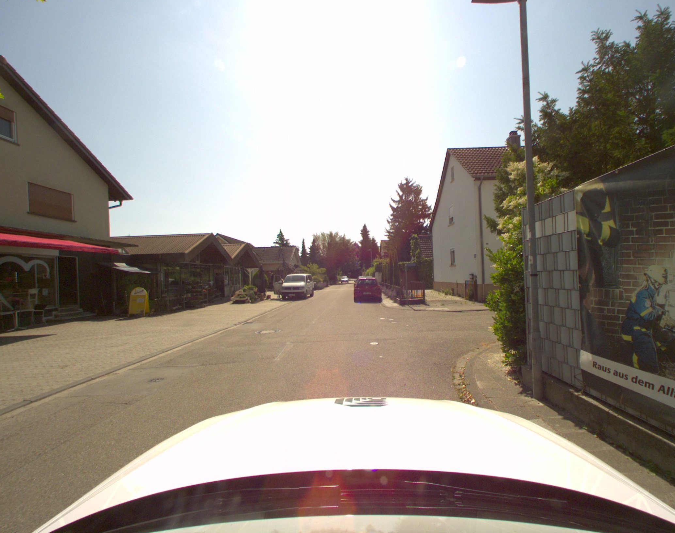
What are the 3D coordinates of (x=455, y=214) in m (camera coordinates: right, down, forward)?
(7.47, -3.19, 19.67)

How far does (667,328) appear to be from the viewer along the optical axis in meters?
2.14

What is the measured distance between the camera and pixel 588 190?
2.86 meters

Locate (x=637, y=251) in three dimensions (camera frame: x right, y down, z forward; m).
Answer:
(2.37, -0.12, 2.36)

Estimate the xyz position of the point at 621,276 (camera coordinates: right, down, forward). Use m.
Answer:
(2.38, 0.08, 2.50)

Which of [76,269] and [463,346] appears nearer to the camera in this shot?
[463,346]

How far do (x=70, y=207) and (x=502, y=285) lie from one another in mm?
18430

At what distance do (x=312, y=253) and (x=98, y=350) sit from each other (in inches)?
2142

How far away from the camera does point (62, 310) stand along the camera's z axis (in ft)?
49.3

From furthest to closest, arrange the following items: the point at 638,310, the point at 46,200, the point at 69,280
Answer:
the point at 69,280 > the point at 46,200 > the point at 638,310

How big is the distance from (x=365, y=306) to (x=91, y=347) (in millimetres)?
10993

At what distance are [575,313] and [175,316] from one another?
15988 millimetres

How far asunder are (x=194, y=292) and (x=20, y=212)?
819 cm

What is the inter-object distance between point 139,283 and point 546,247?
18554mm

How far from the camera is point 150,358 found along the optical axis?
7118 millimetres

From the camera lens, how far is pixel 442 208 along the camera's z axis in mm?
22537

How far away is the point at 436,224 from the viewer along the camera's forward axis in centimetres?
2459

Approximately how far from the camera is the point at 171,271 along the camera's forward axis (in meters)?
24.0

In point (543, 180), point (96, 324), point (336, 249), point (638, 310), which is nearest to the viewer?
point (638, 310)

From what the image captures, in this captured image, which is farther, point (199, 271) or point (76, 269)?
point (199, 271)

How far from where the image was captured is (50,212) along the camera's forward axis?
14494 mm

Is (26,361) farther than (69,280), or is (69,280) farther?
(69,280)

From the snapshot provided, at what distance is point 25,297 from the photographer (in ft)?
51.6
